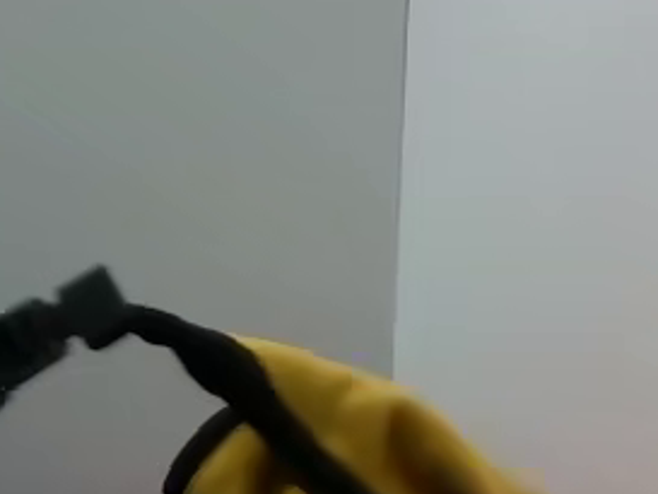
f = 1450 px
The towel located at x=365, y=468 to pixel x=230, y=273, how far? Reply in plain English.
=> Roughly 349 millimeters in a straight line.
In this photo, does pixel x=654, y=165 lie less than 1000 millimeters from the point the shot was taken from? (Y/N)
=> Y
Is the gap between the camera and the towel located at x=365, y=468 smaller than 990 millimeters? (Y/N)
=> Y
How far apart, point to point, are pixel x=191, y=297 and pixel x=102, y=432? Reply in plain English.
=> About 96 millimeters.
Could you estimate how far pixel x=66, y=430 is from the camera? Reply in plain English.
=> Maybe 796 millimeters.
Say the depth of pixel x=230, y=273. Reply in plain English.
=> That's 861 millimeters.
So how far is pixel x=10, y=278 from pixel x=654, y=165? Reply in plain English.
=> They're about 346 millimeters apart.
